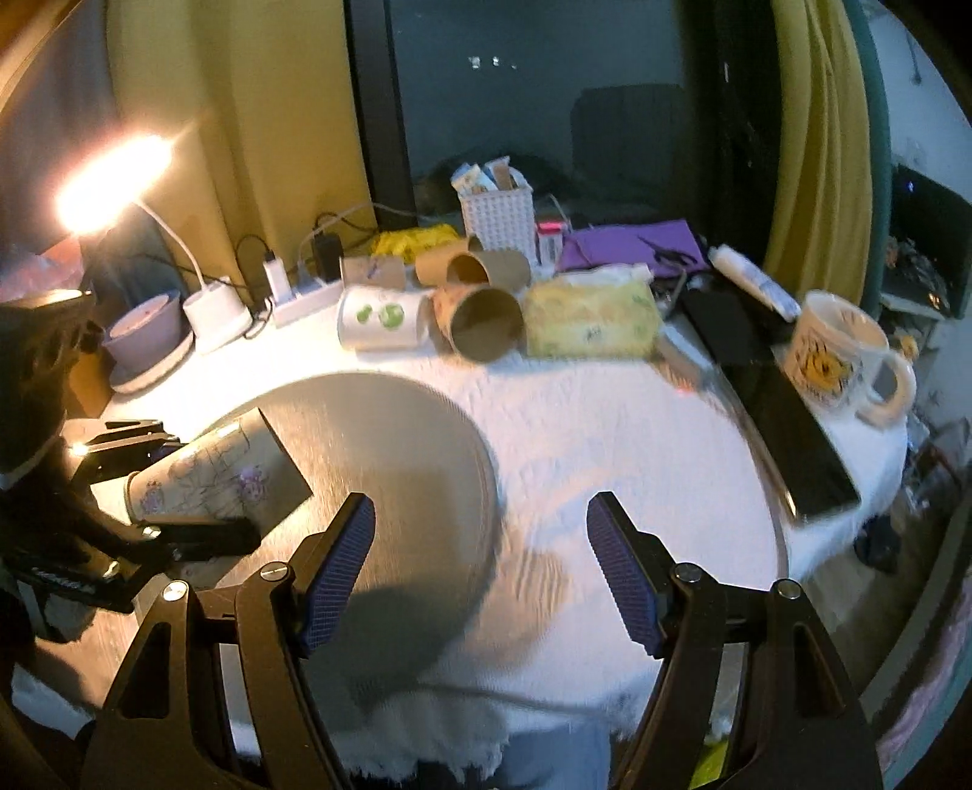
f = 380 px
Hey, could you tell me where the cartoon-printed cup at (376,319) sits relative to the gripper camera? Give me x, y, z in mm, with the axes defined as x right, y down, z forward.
[-99, -75, 339]
